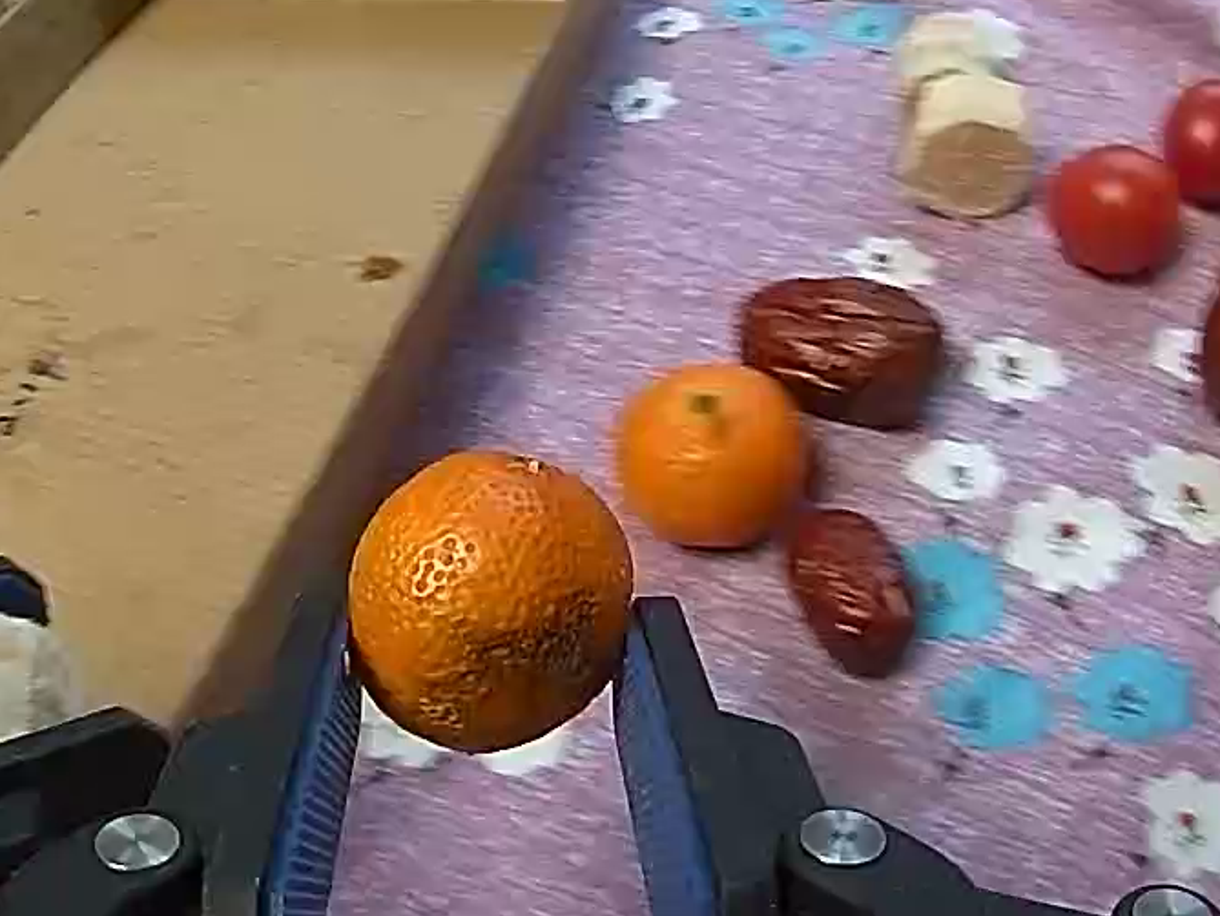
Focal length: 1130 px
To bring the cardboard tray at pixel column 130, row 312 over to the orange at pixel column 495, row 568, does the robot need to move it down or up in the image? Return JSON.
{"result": "down"}
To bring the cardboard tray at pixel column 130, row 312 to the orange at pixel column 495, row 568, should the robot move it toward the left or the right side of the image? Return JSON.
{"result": "right"}
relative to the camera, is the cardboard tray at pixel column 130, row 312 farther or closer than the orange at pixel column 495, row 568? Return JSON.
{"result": "farther"}
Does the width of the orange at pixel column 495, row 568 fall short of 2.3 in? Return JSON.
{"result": true}
